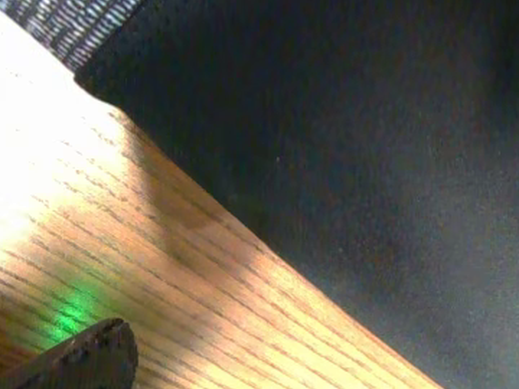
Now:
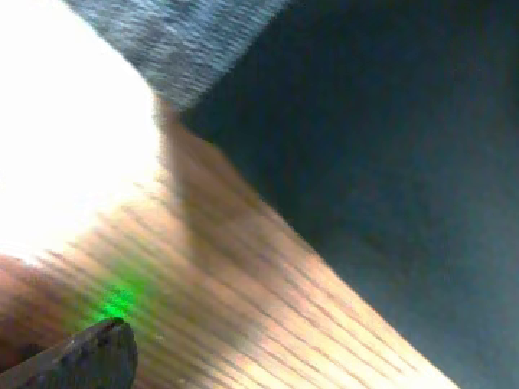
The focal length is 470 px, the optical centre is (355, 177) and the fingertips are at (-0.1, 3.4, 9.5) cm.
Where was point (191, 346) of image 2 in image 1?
[145, 351]
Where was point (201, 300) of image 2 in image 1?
[152, 304]
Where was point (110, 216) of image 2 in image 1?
[46, 222]
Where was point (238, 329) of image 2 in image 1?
[193, 331]
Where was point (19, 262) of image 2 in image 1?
out of view
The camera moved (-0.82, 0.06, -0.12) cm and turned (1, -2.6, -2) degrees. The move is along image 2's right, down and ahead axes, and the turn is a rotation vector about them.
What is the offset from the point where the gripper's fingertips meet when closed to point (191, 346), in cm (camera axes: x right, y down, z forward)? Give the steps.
Same point in image 1: (145, 351)
Lens distortion: small
Corrected for the turn = (145, 351) rotated by (-1, 2.6, 2) degrees = (163, 350)
Shift in x = 163 - 191 = -28 px
Pixels from centre = 163 - 355 = -192 px
Depth = (focal length · move right - pixels from centre · move ahead) / shift = (470 · (-0.82) - (-192) · (-0.12)) / (-28) = (-385.4 - 23.04) / (-28) = -408.44 / (-28) = 14.6 cm
Right of the camera = (x - centre x) · depth / focal length = (191 - 355) · 14.6 / 470 = -5.1 cm
Down from the camera = (y - centre y) · depth / focal length = (346 - 177) · 14.6 / 470 = 5.2 cm
From the fingertips = (right, down, depth) - fingertips = (-5.1, 5.2, 14.6) - (-0.1, 3.4, 9.5) = (-5.0, 1.8, 5.1) cm
Between the fingers? no
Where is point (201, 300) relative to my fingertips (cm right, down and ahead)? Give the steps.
Same point in image 1: (152, 304)
Lens distortion: small
Corrected for the turn = (152, 304) rotated by (-1, 2.6, 2) degrees = (172, 304)
Shift in x = 172 - 201 = -29 px
Pixels from centre = 172 - 355 = -183 px
Depth = (focal length · move right - pixels from centre · move ahead) / shift = (470 · (-0.82) - (-183) · (-0.12)) / (-29) = (-385.4 - 21.96) / (-29) = -407.36 / (-29) = 14.0 cm
Right of the camera = (x - centre x) · depth / focal length = (201 - 355) · 14.0 / 470 = -4.6 cm
Down from the camera = (y - centre y) · depth / focal length = (300 - 177) · 14.0 / 470 = 3.7 cm
From the fingertips = (right, down, depth) - fingertips = (-4.6, 3.7, 14.0) - (-0.1, 3.4, 9.5) = (-4.5, 0.3, 4.5) cm
Between the fingers? no
